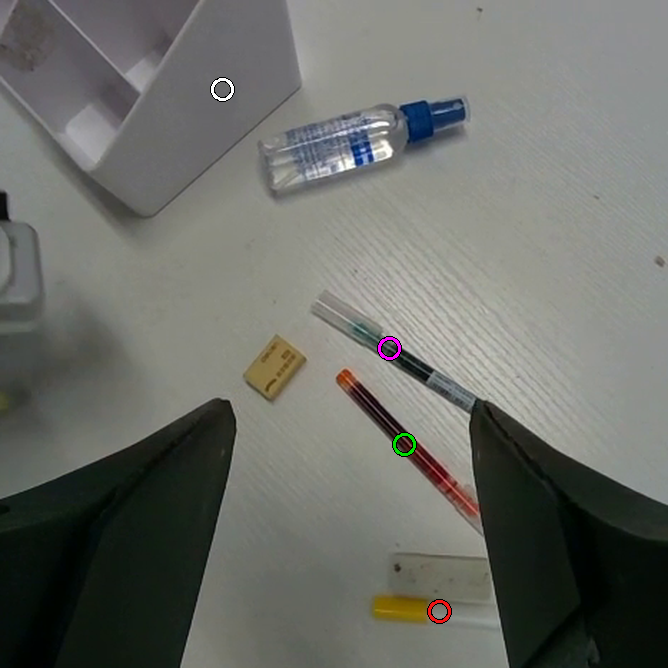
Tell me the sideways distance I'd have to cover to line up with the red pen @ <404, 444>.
Right by 22 millimetres.
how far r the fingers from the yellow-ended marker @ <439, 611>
210 millimetres.
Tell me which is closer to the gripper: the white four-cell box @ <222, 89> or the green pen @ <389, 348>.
The green pen.
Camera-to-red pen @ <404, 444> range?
324 millimetres.
